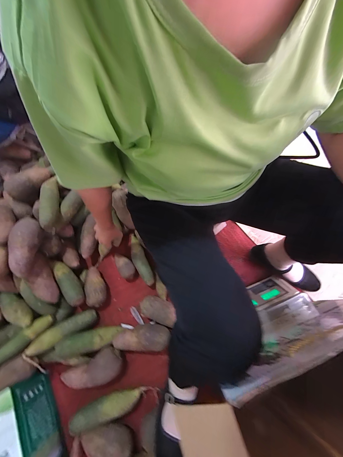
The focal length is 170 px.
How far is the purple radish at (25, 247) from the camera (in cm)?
51.3
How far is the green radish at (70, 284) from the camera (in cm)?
57.6
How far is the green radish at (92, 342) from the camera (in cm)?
53.1
